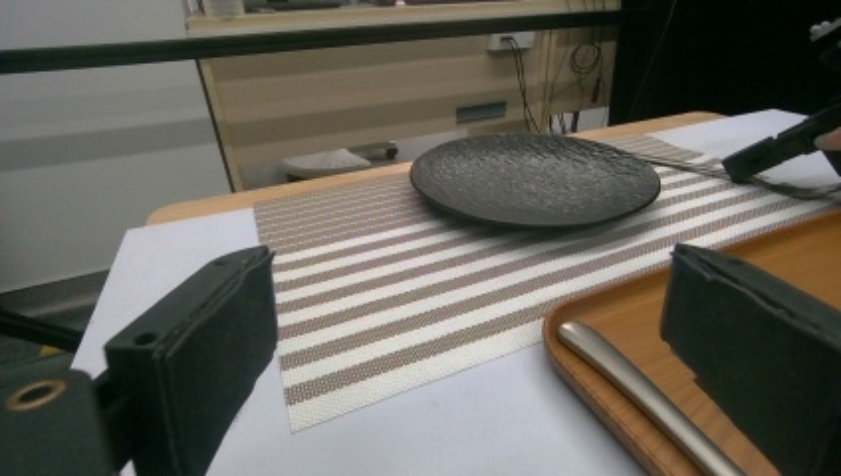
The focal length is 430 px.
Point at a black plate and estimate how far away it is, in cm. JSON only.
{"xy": [538, 181], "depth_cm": 38.4}
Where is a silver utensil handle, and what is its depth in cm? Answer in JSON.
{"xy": [580, 338], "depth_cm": 21.1}
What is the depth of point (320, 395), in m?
0.196
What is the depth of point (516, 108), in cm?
162.4
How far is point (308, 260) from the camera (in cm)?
29.7
